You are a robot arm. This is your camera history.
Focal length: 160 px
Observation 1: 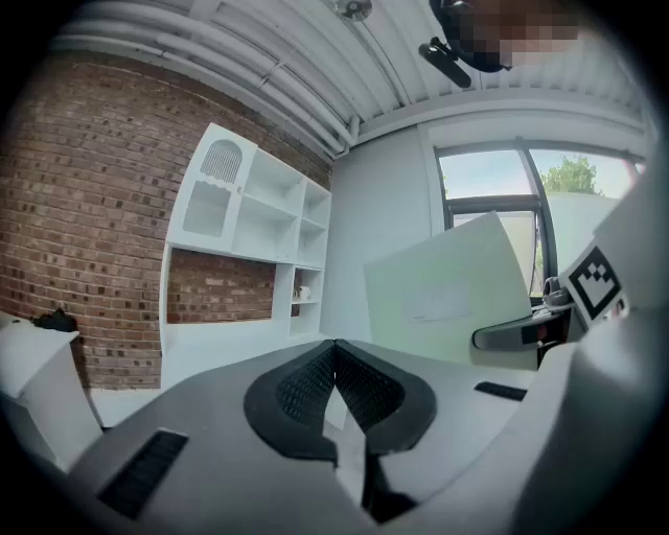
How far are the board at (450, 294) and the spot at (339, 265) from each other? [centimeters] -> ~131 centimeters.
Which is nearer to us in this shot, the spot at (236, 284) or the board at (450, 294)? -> The board at (450, 294).
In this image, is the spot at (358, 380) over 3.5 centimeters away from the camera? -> Yes.
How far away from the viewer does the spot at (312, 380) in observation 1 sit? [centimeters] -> ~8 centimeters.
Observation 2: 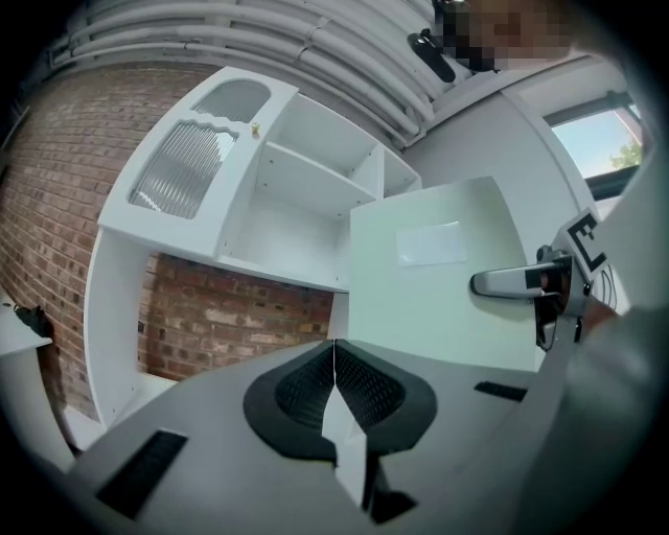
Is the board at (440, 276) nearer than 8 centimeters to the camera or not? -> No.
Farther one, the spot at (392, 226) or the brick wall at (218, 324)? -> The brick wall at (218, 324).
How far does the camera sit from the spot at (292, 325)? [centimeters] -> ~62 centimeters.
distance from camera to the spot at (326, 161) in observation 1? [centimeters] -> ~168 centimeters.
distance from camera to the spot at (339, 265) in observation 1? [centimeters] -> ~149 centimeters.
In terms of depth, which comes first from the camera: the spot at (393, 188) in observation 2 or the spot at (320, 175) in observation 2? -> The spot at (320, 175) in observation 2.
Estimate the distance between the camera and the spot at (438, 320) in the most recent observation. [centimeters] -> ~16 centimeters.
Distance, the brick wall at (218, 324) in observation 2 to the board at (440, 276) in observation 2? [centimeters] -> ~67 centimeters.
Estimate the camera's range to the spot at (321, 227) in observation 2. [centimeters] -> ~66 centimeters.
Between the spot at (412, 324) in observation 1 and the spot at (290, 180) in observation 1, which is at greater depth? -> The spot at (290, 180) in observation 1.
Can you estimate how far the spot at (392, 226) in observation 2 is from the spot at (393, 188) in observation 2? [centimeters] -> ~75 centimeters.
